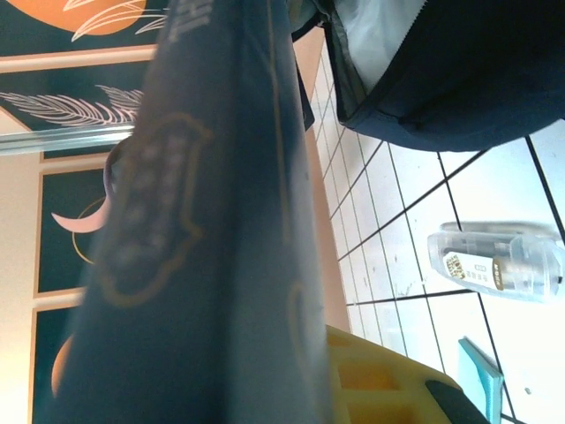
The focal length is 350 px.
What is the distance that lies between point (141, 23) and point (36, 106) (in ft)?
1.148

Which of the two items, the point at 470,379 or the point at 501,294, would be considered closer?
the point at 501,294

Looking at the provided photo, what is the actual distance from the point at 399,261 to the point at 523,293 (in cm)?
22.2

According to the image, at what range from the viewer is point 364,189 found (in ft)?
1.817

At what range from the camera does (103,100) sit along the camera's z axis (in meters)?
0.813

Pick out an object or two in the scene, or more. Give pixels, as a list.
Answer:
- cover (204, 222)

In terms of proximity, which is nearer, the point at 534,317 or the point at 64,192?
the point at 534,317

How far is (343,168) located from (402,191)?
0.248m

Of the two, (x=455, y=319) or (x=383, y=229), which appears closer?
(x=455, y=319)

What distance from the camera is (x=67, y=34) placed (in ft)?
2.036

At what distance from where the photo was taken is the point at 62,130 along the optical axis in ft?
2.907

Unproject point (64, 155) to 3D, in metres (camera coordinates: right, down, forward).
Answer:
(-0.577, -0.159, 0.917)

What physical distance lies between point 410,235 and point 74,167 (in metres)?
0.876

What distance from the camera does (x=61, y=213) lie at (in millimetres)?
883

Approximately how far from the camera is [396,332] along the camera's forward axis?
493mm

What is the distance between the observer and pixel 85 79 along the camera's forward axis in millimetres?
738

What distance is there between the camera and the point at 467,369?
31.1 cm

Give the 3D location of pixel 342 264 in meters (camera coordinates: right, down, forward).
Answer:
(0.133, 0.106, 0.762)
